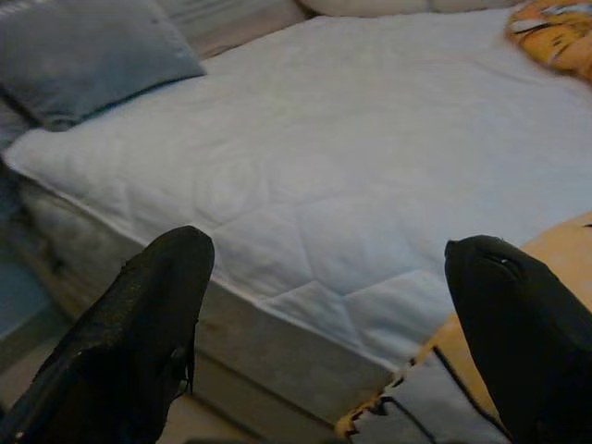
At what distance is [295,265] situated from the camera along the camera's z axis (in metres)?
0.417

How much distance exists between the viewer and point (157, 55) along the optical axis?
2.826 ft

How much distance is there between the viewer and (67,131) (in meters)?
0.767

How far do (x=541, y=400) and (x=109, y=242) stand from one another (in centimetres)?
64.5

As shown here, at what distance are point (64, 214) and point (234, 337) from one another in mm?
410

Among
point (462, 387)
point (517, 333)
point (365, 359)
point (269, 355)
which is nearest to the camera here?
point (517, 333)

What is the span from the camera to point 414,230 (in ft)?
1.281

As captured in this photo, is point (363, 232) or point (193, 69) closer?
point (363, 232)

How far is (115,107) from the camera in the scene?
83.2 centimetres

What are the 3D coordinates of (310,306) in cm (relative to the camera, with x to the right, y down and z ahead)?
(1.1, 9.0, 40.8)

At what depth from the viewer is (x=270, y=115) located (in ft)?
2.184

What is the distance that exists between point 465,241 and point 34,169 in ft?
2.708

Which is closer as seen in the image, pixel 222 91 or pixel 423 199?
pixel 423 199

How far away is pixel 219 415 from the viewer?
2.742ft

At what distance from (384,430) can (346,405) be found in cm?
7.7

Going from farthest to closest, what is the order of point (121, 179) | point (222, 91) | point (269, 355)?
point (222, 91)
point (121, 179)
point (269, 355)

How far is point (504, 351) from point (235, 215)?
0.417 metres

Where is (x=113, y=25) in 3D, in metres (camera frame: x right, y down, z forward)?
(-0.405, -0.431, 0.816)

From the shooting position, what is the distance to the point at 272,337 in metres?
0.465

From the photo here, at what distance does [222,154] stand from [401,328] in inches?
14.26

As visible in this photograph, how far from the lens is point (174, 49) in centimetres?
88.4

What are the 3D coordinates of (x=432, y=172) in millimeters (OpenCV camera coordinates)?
(160, -62, 458)

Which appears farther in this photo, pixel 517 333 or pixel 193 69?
pixel 193 69
